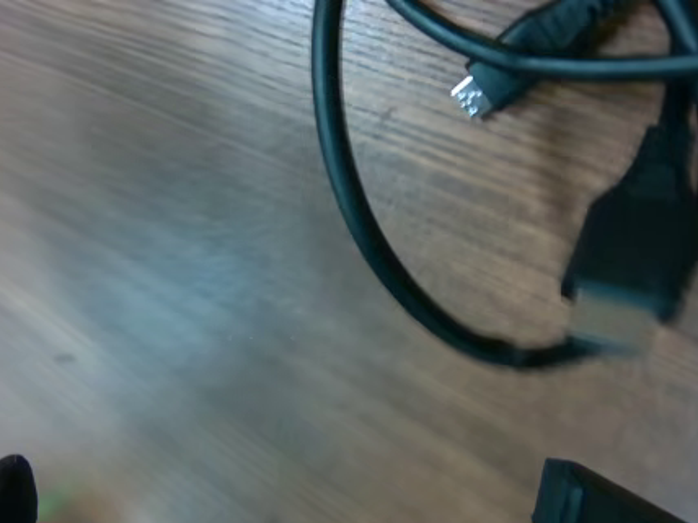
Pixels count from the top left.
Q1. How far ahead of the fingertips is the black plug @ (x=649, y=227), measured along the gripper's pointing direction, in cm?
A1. 2.6

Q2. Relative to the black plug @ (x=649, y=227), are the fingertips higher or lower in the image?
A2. lower

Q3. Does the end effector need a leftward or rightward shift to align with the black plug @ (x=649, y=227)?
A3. right

